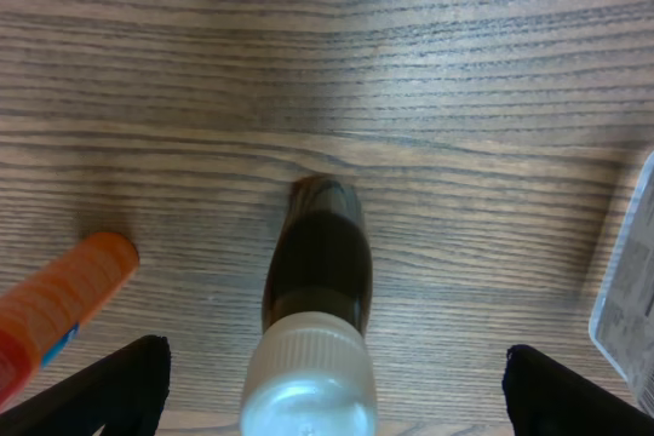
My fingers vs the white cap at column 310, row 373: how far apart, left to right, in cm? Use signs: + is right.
-0.4
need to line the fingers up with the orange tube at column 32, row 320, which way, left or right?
left
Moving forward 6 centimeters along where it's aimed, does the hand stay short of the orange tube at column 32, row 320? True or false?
false
